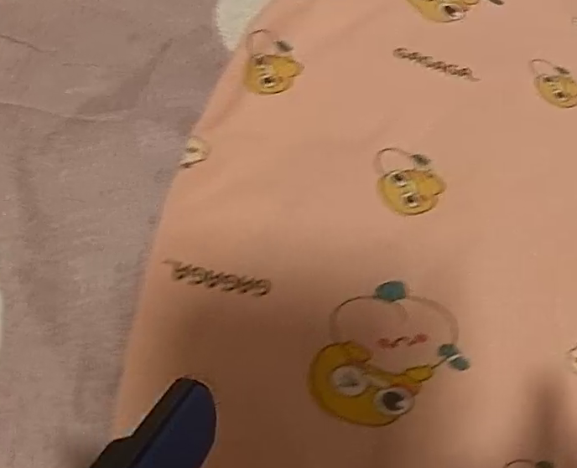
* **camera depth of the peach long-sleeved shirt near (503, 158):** 7 inches
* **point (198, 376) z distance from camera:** 6 inches
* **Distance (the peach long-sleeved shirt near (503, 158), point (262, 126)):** 3 inches
